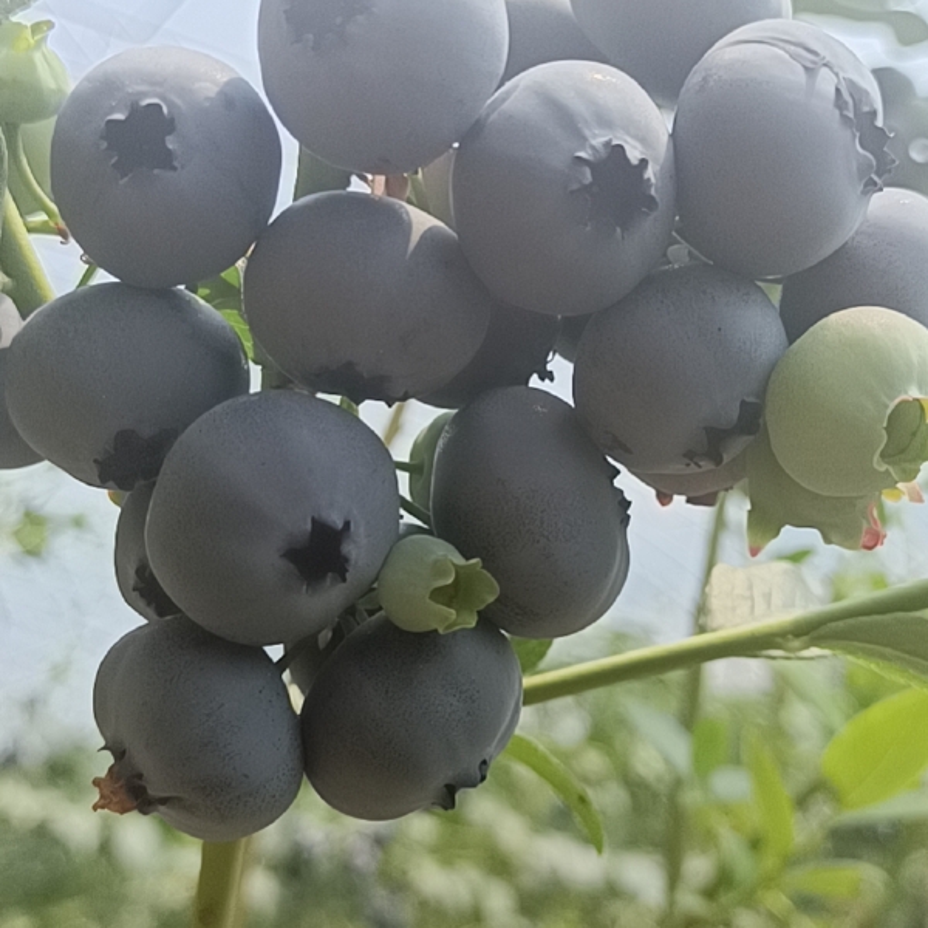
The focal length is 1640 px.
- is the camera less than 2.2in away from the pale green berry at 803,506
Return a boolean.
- false
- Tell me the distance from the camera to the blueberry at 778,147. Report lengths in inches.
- Measured from the camera, the blueberry at 778,147 is 4.2in away.
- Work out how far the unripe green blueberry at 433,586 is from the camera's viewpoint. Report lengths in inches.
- The unripe green blueberry at 433,586 has a depth from the camera of 4.1in.
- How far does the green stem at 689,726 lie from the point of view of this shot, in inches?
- From the lens, the green stem at 689,726 is about 10.2in away.
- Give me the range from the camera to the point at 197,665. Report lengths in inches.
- The camera's distance to the point at 197,665 comes out to 4.3in.
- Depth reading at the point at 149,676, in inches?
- In camera coordinates, the point at 149,676 has a depth of 4.3in.
